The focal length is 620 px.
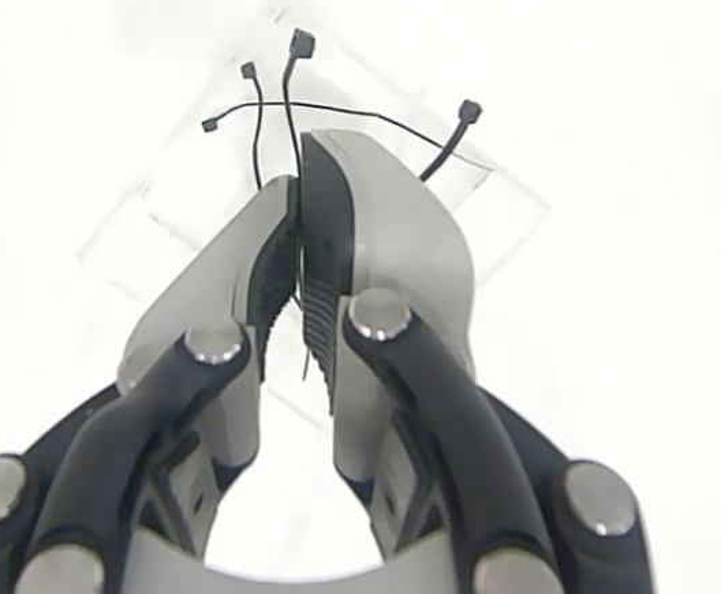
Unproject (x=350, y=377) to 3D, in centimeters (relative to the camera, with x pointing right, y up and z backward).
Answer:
(-0.2, -1.0, -9.0)

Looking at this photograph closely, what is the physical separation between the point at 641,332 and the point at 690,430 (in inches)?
1.83

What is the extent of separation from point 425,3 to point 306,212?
0.097m

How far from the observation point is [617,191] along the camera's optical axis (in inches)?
8.15

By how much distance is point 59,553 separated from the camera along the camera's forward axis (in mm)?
64

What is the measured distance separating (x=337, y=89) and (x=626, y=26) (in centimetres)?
9.0

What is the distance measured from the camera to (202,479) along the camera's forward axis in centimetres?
8.7

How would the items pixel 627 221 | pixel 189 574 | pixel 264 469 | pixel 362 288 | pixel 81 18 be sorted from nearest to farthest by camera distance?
pixel 189 574 < pixel 362 288 < pixel 81 18 < pixel 627 221 < pixel 264 469

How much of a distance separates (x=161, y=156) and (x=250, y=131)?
1.23 inches

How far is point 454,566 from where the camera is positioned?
0.228 feet

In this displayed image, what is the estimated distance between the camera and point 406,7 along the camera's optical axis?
174mm

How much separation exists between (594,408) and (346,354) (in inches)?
7.23

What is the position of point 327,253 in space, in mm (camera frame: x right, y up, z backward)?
(-7, 9, -112)

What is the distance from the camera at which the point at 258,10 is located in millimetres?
172

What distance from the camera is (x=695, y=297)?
0.227m

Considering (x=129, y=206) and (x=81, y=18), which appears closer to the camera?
(x=81, y=18)

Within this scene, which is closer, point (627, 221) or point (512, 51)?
point (512, 51)

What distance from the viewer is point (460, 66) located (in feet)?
0.603

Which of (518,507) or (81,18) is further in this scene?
(81,18)

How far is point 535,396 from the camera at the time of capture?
0.244 metres

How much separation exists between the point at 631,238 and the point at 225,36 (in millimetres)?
150

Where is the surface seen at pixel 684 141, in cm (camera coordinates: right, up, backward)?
(10.3, 5.2, -20.0)

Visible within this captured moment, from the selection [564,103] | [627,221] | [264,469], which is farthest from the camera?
[264,469]
